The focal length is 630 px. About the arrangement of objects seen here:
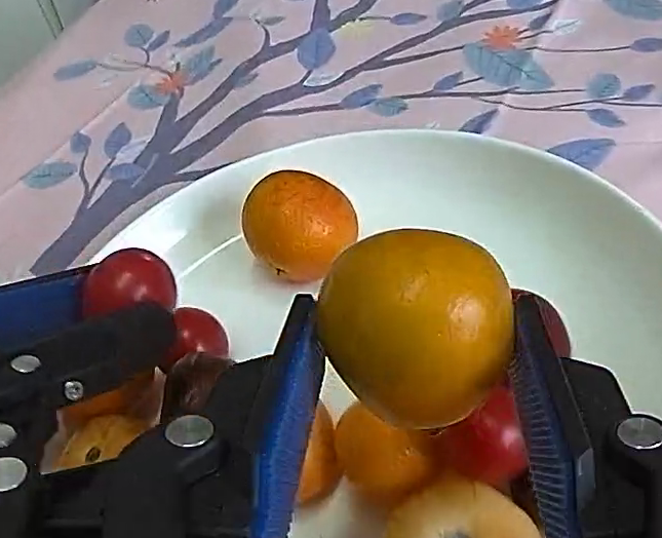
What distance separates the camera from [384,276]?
0.106 m

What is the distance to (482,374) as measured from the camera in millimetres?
103

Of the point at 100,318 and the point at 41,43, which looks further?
the point at 41,43

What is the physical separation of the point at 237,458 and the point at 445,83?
0.315 m

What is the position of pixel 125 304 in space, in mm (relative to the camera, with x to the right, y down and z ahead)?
(-59, 12, 176)

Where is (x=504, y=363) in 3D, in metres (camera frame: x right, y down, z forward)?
(0.030, 0.017, 0.107)

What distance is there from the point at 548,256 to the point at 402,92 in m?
0.163

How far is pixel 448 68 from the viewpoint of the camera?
364mm

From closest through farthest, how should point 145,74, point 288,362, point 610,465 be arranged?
point 610,465 → point 288,362 → point 145,74

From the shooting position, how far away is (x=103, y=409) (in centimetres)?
20.3

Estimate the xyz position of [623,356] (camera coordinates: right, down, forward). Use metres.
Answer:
(0.098, 0.033, 0.200)

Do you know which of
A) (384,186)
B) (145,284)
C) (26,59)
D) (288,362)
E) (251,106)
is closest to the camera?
(288,362)

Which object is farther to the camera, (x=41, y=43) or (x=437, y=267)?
(x=41, y=43)

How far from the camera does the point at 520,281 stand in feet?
0.783

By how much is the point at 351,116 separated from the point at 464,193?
11.5 cm

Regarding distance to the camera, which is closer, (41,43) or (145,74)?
(145,74)

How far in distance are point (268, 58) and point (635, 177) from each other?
25.6 centimetres

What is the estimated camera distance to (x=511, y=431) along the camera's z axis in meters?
0.163

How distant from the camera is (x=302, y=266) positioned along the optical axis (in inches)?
9.67

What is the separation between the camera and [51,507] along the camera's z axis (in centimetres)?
7.6

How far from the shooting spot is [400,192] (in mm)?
272

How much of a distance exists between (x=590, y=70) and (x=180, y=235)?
243mm

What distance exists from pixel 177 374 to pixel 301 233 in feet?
0.244
